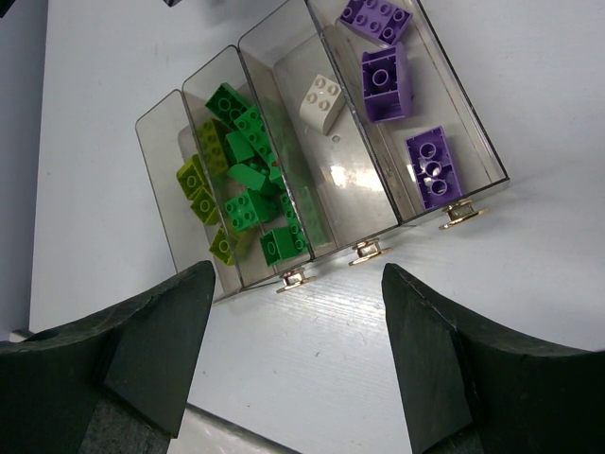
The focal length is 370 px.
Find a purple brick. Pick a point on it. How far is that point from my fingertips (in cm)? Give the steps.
Where the fingertips would meet: pixel (296, 271), depth ≈ 14.9 cm
Purple brick: pixel (438, 183), depth ≈ 31.0 cm
Ahead = object depth - fingertip depth = 31.0 - 14.9 = 16.1 cm
Right of the fingertips ≈ 11.3 cm
Down from the fingertips ≈ -5.3 cm
Total distance = sqrt(ahead^2 + right^2 + down^2) = sqrt(16.1^2 + 11.3^2 + (-5.3)^2) = 20.4 cm
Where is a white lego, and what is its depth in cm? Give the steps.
Location: (322, 104)
Edge pixels: (306, 95), (338, 113)
Span in the image = sqrt((338 - 306)^2 + (113 - 95)^2) = 37 px
Physical span ≈ 3.6 cm
Depth = focal length * physical span / span in the image = 370 * 3.6 / 37 = 36.0 cm
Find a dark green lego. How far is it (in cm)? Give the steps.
Location: (228, 104)
Edge pixels: (218, 118), (239, 93)
Span in the image = sqrt((239 - 218)^2 + (118 - 93)^2) = 33 px
Physical span ≈ 3.5 cm
Depth = focal length * physical span / span in the image = 370 * 3.5 / 33 = 39.2 cm
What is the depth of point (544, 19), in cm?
28.8
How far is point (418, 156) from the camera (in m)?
0.320
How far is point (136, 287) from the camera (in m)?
0.519
